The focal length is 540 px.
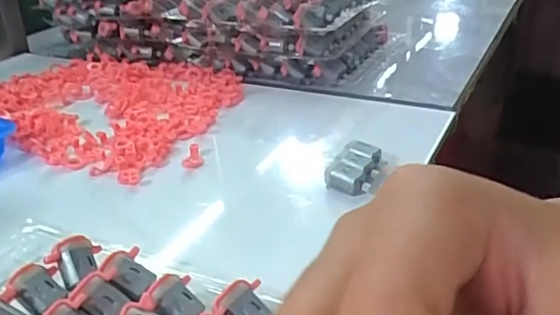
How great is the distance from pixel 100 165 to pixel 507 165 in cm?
140.4

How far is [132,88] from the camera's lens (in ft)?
1.83

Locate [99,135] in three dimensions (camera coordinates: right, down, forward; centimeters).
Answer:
(-16.1, -2.0, 48.4)

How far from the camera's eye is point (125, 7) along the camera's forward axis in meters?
0.65

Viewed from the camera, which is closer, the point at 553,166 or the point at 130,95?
the point at 130,95

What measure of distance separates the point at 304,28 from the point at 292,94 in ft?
0.24

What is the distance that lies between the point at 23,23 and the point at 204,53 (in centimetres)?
29.7

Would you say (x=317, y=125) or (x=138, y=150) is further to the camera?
(x=317, y=125)

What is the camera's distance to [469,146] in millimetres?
1548

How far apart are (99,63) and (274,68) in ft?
0.71

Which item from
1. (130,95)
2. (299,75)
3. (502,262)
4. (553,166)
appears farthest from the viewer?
(553,166)

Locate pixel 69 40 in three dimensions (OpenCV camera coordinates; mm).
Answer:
(-288, -160, 744)

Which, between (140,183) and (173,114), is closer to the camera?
(140,183)

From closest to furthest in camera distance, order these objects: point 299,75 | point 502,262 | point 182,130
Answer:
point 502,262
point 182,130
point 299,75

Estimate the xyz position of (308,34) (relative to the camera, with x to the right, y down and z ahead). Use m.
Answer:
(0.030, -0.129, 0.569)

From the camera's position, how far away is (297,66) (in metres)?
0.60

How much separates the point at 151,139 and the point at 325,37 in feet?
0.76

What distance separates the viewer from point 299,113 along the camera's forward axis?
589 millimetres

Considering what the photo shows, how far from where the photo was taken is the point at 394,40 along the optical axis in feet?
2.62

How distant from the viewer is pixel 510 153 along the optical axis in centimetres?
157.1

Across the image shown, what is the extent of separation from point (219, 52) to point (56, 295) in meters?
0.40

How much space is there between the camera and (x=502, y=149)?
61.96 inches

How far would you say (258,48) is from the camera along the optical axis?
605mm
